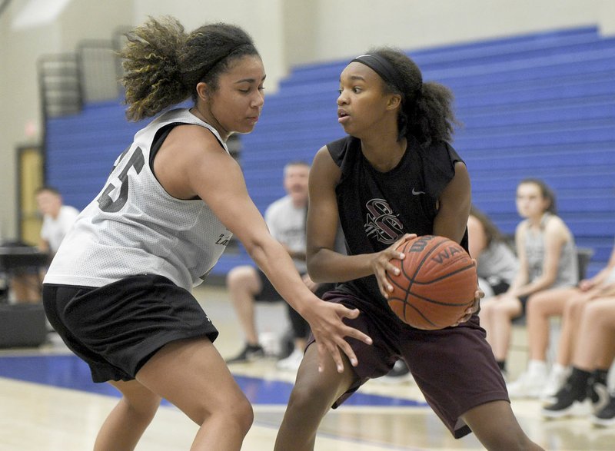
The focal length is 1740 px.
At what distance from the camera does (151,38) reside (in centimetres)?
517

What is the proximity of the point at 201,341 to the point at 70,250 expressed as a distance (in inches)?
19.6

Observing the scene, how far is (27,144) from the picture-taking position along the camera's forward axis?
3059 cm

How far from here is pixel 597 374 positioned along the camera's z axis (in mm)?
9386

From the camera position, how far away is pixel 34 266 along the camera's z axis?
16.8m

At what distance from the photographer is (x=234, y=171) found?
4.67 meters

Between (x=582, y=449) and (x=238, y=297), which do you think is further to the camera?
(x=238, y=297)

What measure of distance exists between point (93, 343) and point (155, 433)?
4.11 metres

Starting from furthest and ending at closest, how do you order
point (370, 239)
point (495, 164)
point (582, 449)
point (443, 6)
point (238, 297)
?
point (443, 6), point (495, 164), point (238, 297), point (582, 449), point (370, 239)

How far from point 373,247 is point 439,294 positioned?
2.49 feet

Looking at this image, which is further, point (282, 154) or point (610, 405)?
point (282, 154)

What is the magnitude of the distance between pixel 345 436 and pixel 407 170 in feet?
11.7

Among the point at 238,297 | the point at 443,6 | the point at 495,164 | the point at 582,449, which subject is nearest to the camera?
the point at 582,449

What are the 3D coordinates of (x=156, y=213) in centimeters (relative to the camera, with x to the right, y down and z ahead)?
(-42, -3, 484)

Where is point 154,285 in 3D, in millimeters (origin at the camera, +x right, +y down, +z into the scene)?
(-420, 165, 4798)

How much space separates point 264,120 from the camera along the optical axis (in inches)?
845

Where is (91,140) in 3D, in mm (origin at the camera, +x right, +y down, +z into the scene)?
(-3279, -1281, 26405)

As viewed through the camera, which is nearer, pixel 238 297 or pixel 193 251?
pixel 193 251

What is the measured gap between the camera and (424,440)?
28.0 feet

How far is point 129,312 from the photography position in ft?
15.6

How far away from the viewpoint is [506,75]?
1659 cm

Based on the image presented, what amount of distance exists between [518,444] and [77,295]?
4.30 ft

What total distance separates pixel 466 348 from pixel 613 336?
4.21m
